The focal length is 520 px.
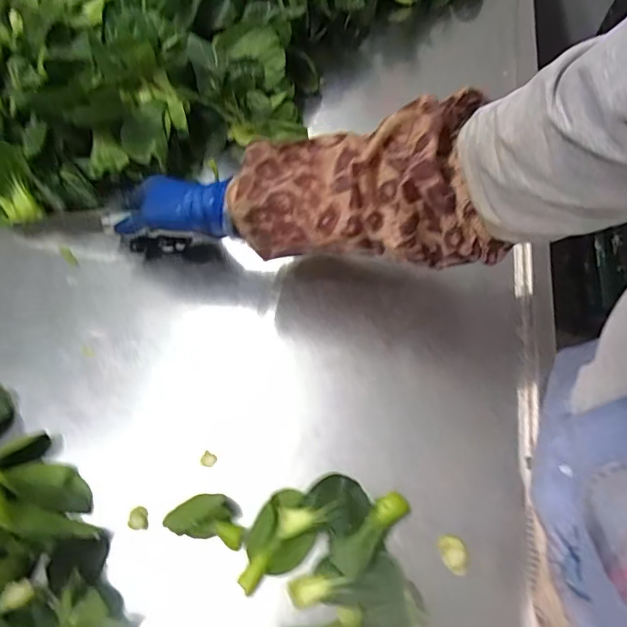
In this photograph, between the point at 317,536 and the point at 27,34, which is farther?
the point at 27,34

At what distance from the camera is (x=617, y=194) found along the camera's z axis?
11.93 inches

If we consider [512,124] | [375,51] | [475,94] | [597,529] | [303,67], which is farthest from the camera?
[375,51]

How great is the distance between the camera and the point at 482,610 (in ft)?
1.325

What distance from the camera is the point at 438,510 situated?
0.438 meters

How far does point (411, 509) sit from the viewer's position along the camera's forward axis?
1.434 ft

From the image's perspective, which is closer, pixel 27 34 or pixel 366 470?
pixel 366 470

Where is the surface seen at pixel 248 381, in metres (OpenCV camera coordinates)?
(-0.061, 0.065, 0.492)

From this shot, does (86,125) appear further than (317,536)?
Yes

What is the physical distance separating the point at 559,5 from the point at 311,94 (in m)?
1.014

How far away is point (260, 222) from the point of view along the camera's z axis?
0.427 m

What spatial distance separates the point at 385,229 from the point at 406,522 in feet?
0.793

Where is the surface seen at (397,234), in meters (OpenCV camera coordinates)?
(0.064, -0.061, 0.402)

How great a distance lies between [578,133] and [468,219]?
109mm

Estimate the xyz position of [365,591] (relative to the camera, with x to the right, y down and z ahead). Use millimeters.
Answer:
(41, 217, 401)

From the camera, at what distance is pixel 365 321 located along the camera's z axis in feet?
1.698

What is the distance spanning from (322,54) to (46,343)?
47.4cm

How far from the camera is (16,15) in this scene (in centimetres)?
53.3

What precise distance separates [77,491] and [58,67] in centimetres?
40.9

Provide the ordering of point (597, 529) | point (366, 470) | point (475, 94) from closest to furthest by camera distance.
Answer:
point (597, 529) < point (475, 94) < point (366, 470)

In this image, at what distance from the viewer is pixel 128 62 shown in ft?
1.656

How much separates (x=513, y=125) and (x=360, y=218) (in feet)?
0.408

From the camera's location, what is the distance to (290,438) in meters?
0.465
